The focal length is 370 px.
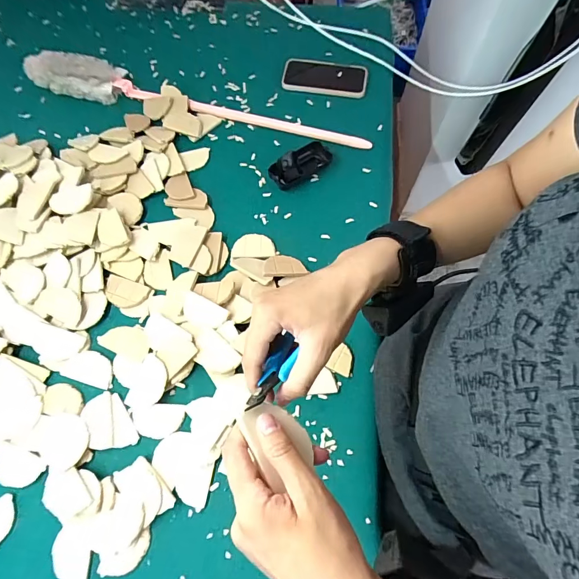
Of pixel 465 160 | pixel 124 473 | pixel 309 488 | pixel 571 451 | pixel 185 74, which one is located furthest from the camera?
pixel 465 160

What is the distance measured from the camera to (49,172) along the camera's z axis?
59.1cm

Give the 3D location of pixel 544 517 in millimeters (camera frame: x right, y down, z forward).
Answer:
(114, 102, 164)

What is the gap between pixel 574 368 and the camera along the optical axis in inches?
6.58

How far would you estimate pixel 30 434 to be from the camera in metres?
0.478

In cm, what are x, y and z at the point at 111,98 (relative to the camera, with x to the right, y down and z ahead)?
(-34.1, -36.4, 70.2)

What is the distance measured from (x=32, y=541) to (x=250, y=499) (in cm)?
40.1

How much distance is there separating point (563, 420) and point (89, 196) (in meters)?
0.628

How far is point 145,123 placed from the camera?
67.1cm

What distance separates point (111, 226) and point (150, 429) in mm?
310

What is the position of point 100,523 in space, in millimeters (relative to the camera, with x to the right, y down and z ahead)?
(-219, 272, 427)

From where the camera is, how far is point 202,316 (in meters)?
0.518

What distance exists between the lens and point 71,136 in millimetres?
680

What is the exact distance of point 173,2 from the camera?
80.3 cm

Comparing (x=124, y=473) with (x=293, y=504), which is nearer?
(x=293, y=504)

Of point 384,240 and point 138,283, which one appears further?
point 138,283

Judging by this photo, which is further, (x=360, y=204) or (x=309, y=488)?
(x=360, y=204)

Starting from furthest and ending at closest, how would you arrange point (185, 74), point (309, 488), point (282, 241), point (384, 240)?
point (185, 74) > point (282, 241) > point (384, 240) > point (309, 488)

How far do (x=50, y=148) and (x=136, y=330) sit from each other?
404mm

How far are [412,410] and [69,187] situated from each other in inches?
23.23

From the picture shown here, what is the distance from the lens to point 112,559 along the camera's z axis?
0.418 metres

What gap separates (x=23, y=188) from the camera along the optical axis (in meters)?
0.576

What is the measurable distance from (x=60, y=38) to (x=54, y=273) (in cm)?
59.6
